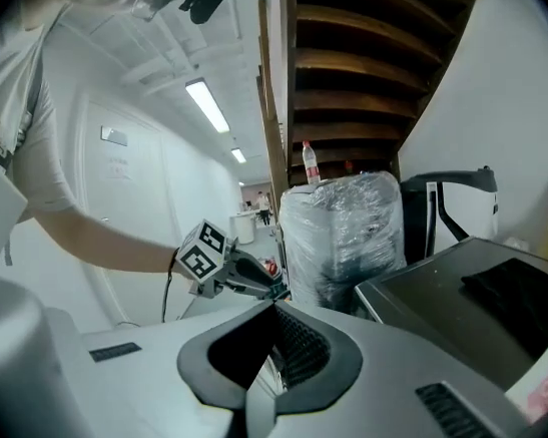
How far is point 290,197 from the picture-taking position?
31.13 inches

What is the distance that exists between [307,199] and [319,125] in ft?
2.877

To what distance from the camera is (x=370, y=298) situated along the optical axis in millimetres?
232

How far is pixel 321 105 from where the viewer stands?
896 mm

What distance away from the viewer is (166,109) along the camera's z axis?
4.954 feet

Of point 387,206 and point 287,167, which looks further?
point 287,167

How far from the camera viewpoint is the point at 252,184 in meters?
4.836

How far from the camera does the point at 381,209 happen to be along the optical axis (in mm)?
538

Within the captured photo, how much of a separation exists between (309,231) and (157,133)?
6.377 ft

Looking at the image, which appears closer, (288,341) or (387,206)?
(288,341)

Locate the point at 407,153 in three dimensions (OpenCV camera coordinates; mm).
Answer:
(1395, -707, 1219)

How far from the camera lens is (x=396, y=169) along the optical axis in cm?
142.9

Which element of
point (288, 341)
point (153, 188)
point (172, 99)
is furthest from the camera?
point (172, 99)

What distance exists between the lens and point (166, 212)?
1.475 m

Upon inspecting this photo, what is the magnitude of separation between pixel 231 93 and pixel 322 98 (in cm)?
151.8

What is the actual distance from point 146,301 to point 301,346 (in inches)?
58.85

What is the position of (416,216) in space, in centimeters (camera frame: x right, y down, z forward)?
(94.9, -2.3, 78.5)

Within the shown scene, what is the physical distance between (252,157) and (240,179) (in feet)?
2.587

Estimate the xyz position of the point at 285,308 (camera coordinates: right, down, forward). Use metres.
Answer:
(0.007, 0.059, 0.090)

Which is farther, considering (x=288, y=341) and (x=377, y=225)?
(x=377, y=225)

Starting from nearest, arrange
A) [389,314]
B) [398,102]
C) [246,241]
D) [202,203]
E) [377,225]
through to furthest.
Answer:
[389,314], [377,225], [398,102], [202,203], [246,241]

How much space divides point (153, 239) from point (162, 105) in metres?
1.635

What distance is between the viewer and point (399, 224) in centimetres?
57.1
